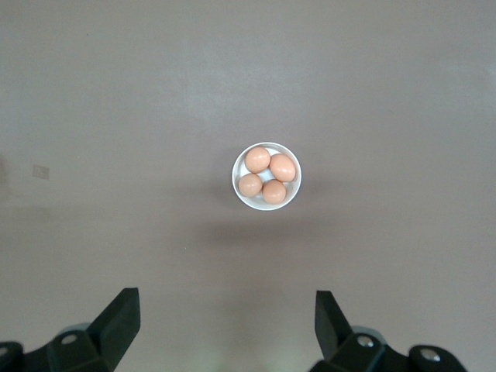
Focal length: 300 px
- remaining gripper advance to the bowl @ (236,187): 14.5in.
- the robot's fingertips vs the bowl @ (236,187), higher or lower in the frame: Lower.
